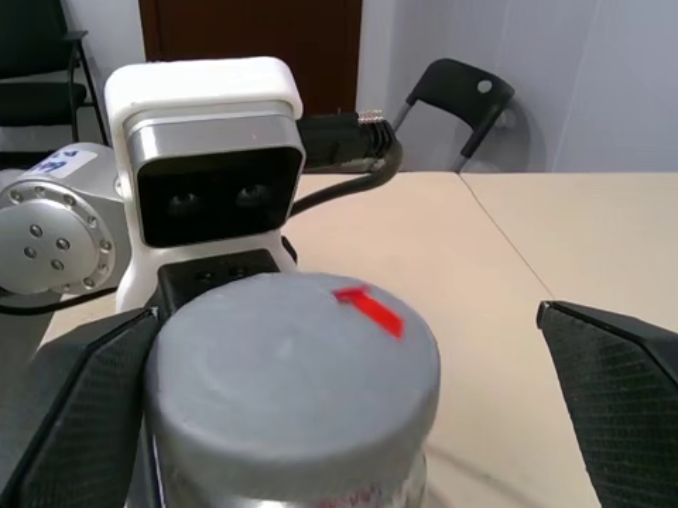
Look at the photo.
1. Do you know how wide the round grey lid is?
roughly 4.5 cm
